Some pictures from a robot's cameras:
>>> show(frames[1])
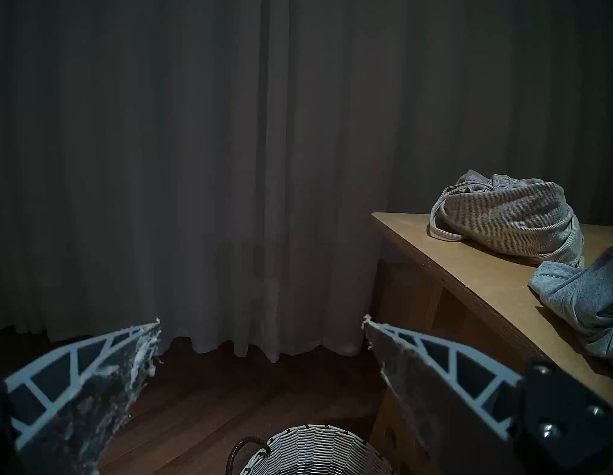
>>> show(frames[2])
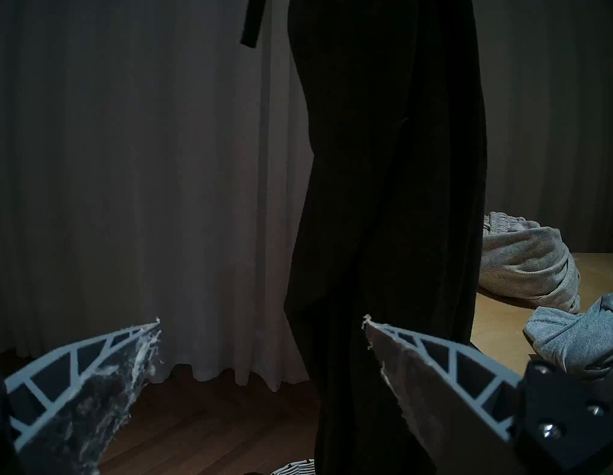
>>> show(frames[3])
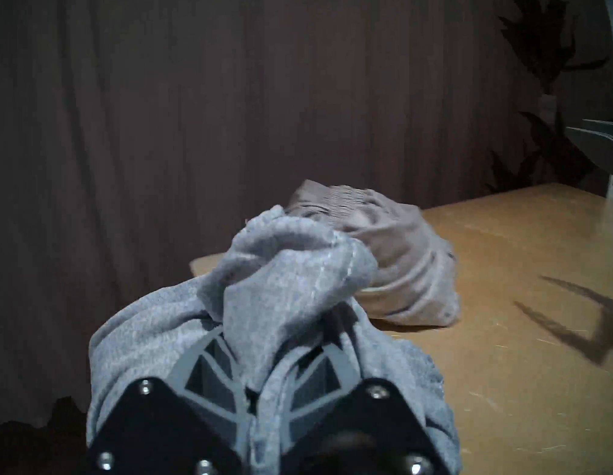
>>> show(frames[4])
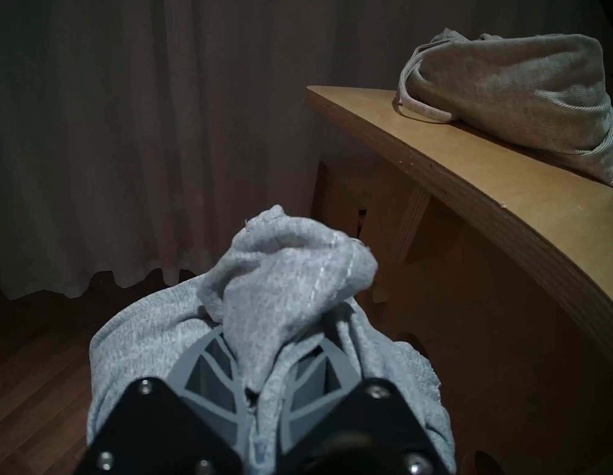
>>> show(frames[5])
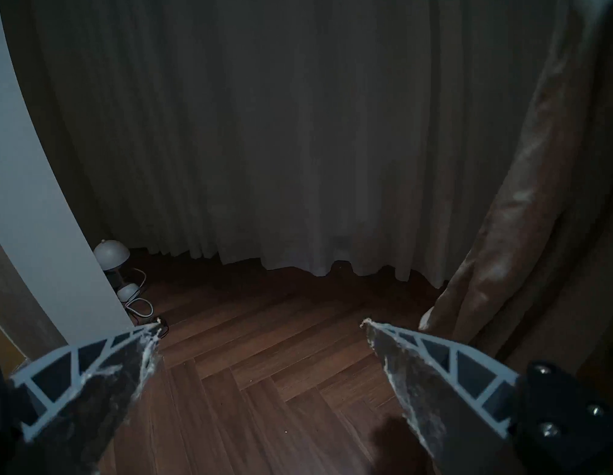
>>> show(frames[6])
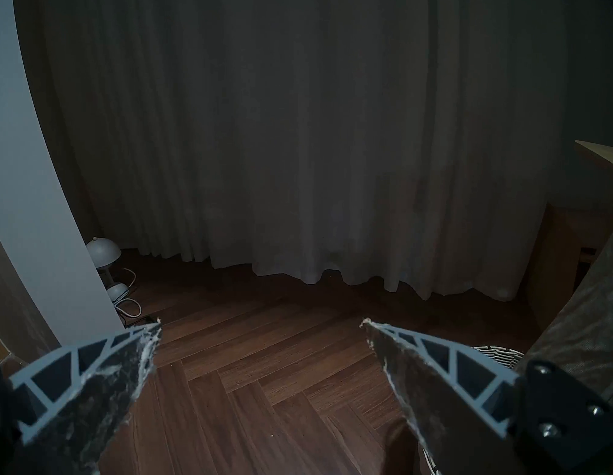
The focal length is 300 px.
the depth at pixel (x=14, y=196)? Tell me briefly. It's roughly 528 mm from the lens.
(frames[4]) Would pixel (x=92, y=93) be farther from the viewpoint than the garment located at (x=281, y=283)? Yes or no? yes
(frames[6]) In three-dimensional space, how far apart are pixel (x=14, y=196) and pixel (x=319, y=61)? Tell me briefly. Estimated: 998 mm.
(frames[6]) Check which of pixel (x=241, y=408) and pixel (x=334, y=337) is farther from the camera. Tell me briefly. The more distant is pixel (x=334, y=337).
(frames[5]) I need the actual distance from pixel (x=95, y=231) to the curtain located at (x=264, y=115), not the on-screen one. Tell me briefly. 1323 mm or so.
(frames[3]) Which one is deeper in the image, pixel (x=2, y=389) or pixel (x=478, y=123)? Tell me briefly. Looks like pixel (x=478, y=123).
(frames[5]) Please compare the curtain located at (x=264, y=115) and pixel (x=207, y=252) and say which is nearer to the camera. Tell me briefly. The curtain located at (x=264, y=115) is closer.
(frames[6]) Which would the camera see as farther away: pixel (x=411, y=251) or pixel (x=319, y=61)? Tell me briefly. Pixel (x=411, y=251) lies farther out.
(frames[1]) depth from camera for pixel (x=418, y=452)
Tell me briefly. Roughly 477 mm from the viewpoint.
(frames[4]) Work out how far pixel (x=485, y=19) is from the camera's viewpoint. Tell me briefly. I'd estimate 895 mm.
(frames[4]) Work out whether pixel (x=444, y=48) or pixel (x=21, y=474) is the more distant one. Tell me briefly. Looks like pixel (x=21, y=474).
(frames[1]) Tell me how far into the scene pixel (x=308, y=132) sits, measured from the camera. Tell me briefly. Approximately 995 mm.
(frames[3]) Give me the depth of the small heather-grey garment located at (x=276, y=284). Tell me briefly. I'd say 113 mm.
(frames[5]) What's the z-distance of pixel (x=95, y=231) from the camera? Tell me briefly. Depth: 1621 mm.
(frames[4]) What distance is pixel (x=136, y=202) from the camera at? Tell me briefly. The depth is 875 mm.
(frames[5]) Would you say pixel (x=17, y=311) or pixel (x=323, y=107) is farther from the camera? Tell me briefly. Pixel (x=323, y=107) sits farther back.
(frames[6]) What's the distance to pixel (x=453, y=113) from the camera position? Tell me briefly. Maybe 961 mm.
